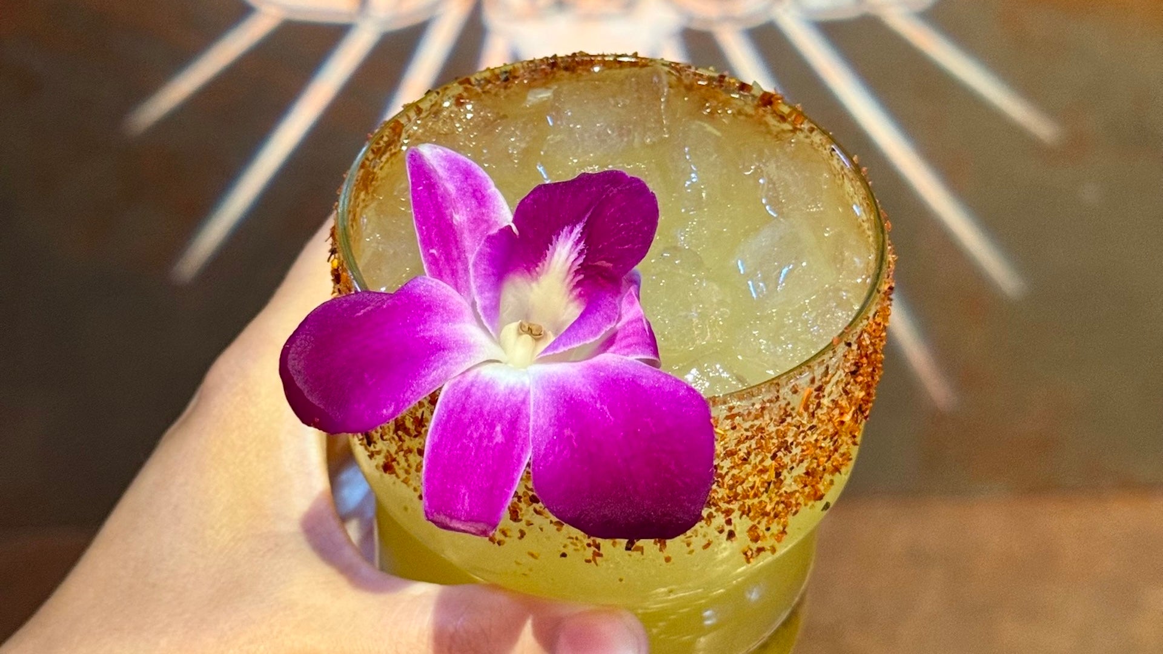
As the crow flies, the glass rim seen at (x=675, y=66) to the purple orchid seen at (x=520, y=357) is 3.4 inches.
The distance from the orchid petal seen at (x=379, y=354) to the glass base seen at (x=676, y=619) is 3.6 inches.
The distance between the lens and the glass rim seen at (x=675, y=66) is 12.6 inches.
